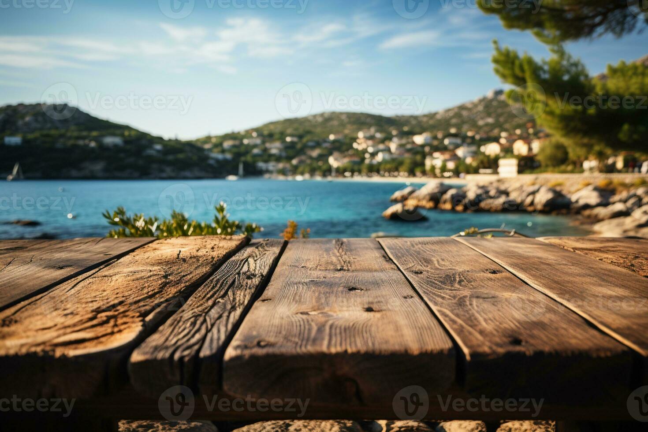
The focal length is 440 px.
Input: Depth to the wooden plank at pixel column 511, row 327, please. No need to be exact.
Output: 21 inches
